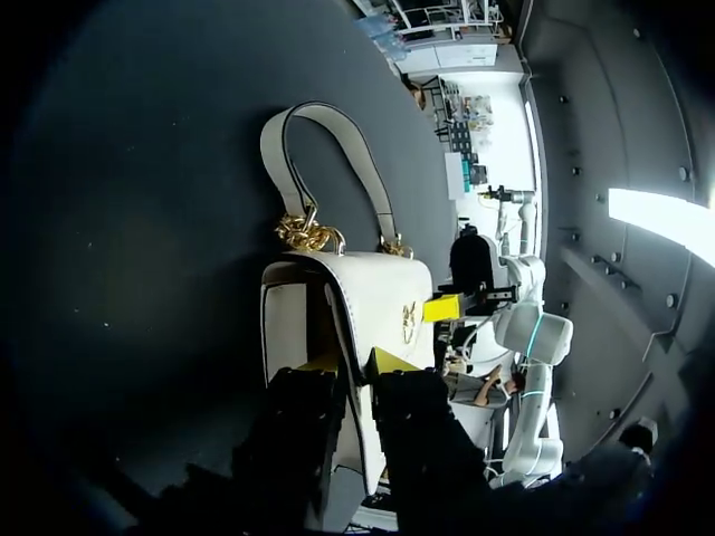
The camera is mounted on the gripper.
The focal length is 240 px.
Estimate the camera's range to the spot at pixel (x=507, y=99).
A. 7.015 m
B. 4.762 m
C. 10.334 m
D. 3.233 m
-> D
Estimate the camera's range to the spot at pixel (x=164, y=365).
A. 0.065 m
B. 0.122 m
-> A
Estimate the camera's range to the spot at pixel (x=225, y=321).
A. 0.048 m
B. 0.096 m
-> B
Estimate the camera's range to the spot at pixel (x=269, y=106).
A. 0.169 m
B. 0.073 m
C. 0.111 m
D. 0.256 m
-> C
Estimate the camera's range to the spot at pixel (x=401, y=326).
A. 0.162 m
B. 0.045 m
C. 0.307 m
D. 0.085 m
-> A
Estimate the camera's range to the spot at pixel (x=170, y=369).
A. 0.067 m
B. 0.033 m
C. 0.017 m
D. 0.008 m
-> A
